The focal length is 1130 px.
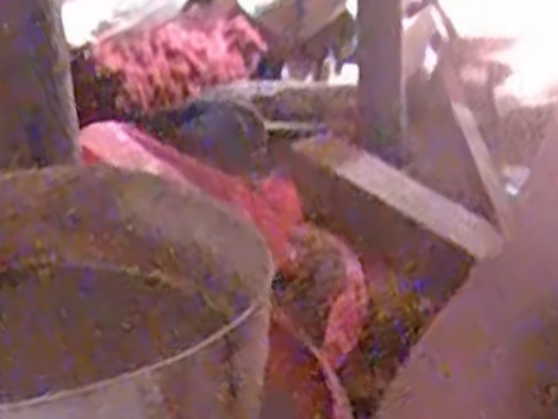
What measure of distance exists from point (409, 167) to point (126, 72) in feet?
1.047

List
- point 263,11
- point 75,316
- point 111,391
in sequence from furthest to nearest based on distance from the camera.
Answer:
1. point 263,11
2. point 75,316
3. point 111,391

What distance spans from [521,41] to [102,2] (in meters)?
0.693

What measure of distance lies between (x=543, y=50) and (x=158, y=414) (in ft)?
3.495

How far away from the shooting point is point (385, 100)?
1251 mm

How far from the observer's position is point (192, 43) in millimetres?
1168

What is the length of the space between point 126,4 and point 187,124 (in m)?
0.885

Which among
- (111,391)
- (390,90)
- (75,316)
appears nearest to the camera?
(111,391)

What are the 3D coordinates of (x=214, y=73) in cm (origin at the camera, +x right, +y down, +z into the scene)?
(-6.8, -14.0, 118.5)

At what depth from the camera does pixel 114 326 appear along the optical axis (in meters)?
0.544

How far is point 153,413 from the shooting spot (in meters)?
0.403

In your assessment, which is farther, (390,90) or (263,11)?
(263,11)

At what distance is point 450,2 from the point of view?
4.367ft

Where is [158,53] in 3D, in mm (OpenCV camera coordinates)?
(-117, -151, 1104)

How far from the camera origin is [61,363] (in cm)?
53.2

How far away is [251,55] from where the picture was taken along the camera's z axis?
1313mm

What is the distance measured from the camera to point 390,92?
126.7 centimetres

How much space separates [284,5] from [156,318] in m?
1.016

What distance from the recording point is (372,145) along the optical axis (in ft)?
3.942

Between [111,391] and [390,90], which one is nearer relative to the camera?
[111,391]

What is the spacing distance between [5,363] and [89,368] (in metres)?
0.044

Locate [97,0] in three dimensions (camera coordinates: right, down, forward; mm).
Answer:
(-277, -318, 1730)

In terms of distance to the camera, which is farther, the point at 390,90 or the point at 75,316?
the point at 390,90
